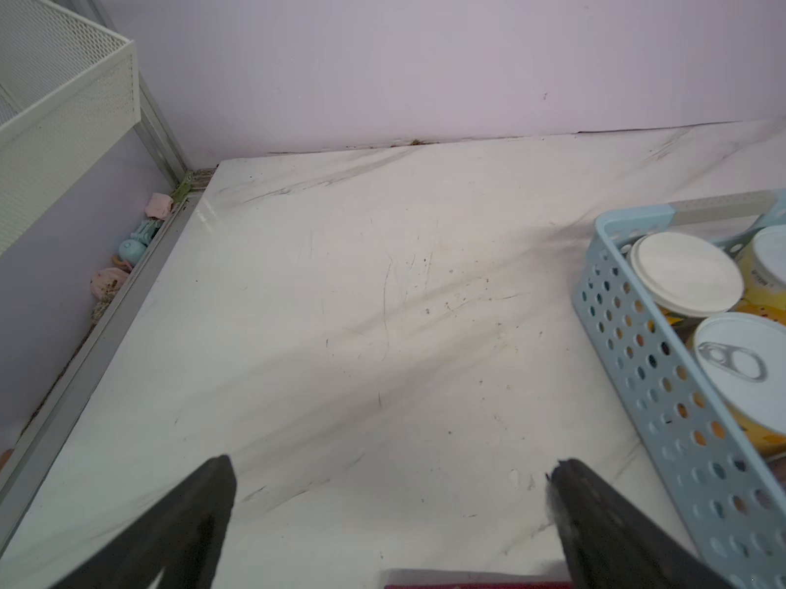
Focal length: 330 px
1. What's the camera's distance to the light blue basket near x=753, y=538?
I'd estimate 6 inches.
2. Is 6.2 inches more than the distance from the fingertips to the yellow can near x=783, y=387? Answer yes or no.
No
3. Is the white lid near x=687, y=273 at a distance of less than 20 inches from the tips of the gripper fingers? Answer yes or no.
Yes
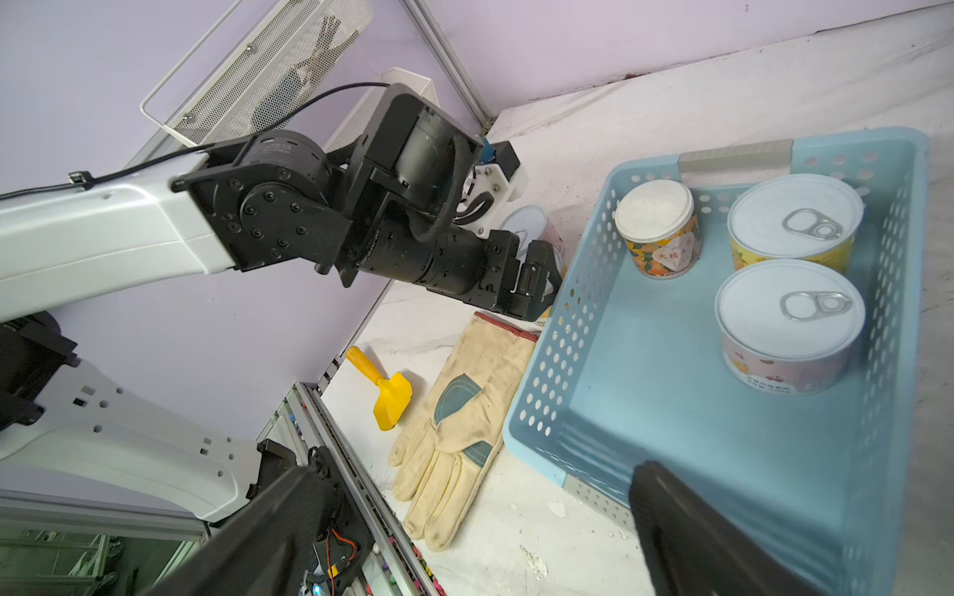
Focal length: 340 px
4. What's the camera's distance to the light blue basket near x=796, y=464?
I'd estimate 9 inches.
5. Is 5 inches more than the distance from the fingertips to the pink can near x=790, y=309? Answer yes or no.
No
